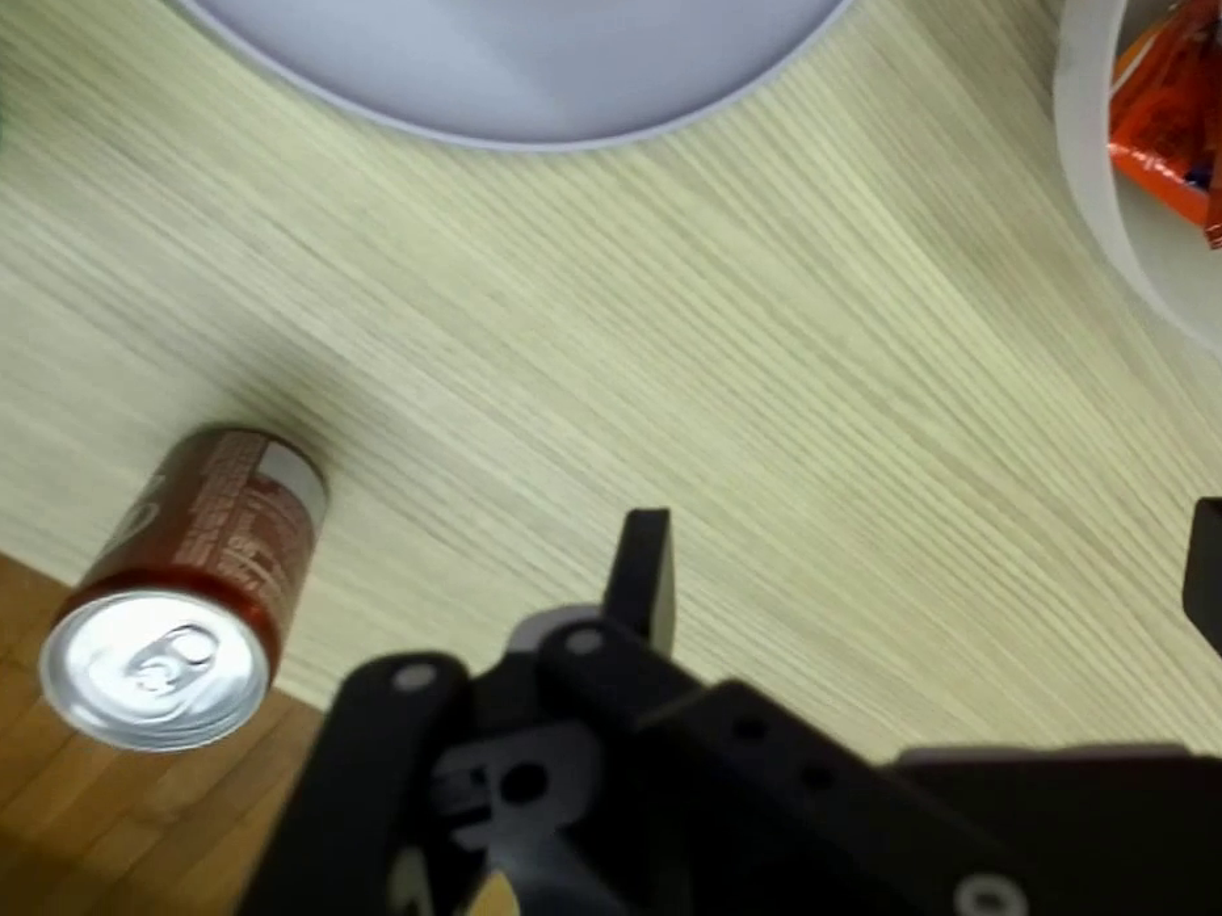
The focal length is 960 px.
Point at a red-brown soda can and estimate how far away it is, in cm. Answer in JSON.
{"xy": [162, 648], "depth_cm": 25.9}
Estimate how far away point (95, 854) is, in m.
1.273
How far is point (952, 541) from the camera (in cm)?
43.6
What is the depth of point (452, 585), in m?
0.389
